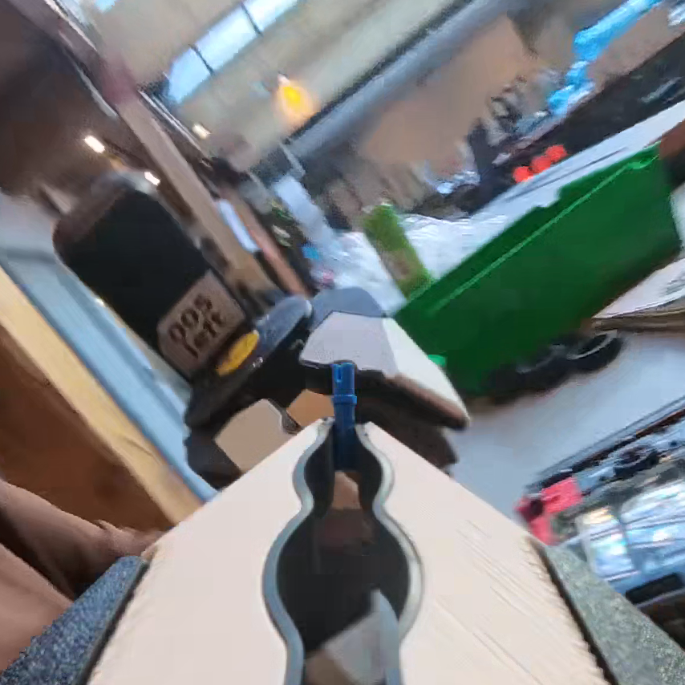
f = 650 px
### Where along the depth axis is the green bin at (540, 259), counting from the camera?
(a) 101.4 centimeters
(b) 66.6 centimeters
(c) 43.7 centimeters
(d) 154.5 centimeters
b

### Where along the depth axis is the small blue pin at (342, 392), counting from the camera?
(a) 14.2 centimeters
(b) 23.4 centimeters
a

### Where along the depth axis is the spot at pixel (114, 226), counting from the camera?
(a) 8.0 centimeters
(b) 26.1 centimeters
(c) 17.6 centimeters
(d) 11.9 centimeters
b

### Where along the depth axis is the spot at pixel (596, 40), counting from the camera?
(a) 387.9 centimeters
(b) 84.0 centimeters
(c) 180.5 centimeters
a

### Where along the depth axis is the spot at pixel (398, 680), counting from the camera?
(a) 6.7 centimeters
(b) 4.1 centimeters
a

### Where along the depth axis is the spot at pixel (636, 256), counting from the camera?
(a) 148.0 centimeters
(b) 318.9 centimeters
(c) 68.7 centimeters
c

